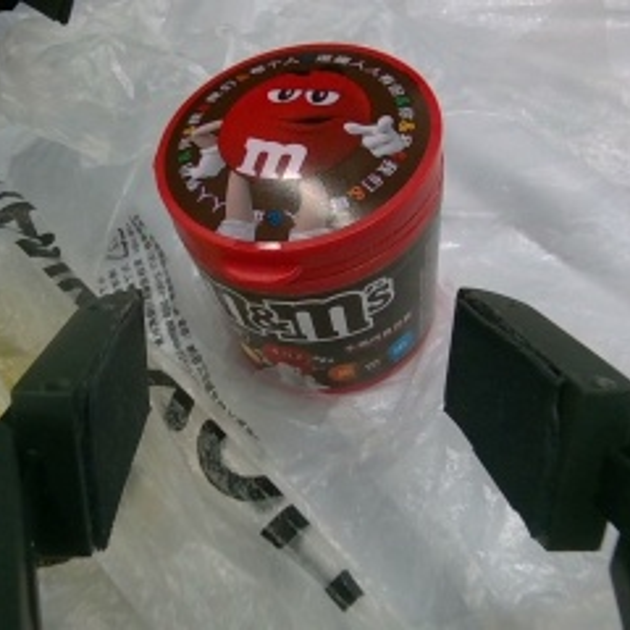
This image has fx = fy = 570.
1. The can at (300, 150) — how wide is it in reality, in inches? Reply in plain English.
The span of the can at (300, 150) from edge to edge is 2.3 inches.
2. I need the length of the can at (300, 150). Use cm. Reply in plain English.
The length of the can at (300, 150) is about 8.8 centimeters.
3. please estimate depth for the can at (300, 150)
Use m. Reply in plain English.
Along the camera's viewing axis, the can at (300, 150) is 0.120 meters out.
